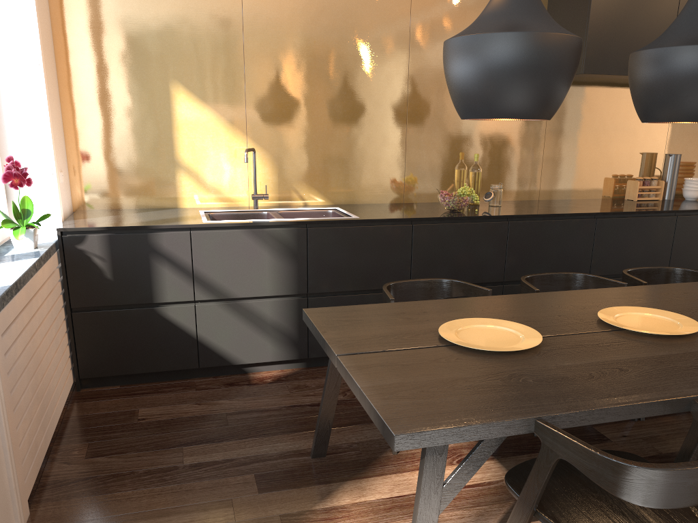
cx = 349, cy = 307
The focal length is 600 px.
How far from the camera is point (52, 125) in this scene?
10.2 feet

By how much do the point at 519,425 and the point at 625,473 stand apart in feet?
0.88

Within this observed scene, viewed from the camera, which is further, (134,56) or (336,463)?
(134,56)

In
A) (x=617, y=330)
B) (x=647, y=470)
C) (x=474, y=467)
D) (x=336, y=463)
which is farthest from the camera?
(x=336, y=463)

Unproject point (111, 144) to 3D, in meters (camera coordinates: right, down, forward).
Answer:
(-1.42, -0.97, 3.60)

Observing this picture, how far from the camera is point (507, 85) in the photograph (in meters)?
1.71

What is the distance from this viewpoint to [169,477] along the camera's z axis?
2465 millimetres

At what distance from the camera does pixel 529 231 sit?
147 inches

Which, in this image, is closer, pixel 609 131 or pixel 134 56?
pixel 134 56

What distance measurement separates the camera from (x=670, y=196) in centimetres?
459

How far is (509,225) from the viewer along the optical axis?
3.69 metres

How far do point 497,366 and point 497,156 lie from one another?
9.22ft

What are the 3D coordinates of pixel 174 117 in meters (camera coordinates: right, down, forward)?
(-1.06, -1.15, 3.66)

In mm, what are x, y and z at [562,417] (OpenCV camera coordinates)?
(551, 288, 1561)

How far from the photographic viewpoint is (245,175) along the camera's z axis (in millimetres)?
3866

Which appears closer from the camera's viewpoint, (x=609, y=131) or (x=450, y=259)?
(x=450, y=259)

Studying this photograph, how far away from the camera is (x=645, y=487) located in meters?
1.34

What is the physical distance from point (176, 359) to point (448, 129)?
2.37 metres

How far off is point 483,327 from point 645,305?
0.82m

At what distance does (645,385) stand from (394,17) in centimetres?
302

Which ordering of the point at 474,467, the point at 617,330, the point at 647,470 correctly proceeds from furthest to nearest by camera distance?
the point at 617,330 > the point at 474,467 > the point at 647,470

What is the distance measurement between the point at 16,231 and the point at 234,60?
65.9 inches

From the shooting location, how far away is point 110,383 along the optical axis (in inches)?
131
